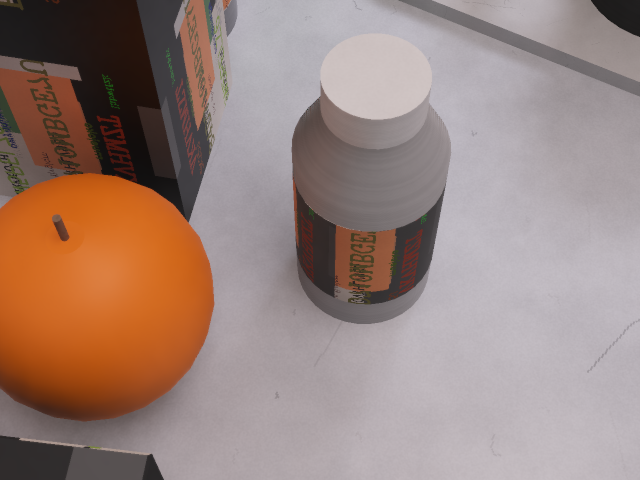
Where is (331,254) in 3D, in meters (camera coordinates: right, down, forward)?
(0.004, 0.004, 0.303)

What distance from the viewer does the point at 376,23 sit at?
0.41 m

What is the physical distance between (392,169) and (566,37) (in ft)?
0.53

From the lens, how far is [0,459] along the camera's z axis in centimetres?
23.7

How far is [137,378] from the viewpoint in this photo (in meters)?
0.28

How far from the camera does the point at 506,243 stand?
355mm

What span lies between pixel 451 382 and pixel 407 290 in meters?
0.03

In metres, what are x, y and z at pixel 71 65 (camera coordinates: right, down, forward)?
(-0.074, -0.052, 0.290)

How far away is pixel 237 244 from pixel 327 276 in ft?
0.17

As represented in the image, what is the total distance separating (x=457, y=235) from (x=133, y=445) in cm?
13.6

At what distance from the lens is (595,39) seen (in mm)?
395

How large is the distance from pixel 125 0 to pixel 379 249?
102 millimetres

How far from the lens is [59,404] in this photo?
11.06 inches

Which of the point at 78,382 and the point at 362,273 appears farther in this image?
the point at 362,273

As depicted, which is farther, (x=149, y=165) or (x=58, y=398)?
(x=149, y=165)

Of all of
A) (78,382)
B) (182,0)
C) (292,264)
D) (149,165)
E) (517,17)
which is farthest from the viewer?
(517,17)

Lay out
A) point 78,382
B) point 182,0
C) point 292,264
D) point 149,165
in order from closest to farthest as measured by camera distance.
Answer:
point 78,382 → point 182,0 → point 149,165 → point 292,264

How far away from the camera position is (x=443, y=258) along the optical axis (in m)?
0.35

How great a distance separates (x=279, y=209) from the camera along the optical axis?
363mm

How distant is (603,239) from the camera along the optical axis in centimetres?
35.5

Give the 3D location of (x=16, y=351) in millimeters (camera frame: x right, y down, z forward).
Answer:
(-84, 31, 271)

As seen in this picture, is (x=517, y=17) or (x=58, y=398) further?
(x=517, y=17)

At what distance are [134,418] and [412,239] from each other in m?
0.11
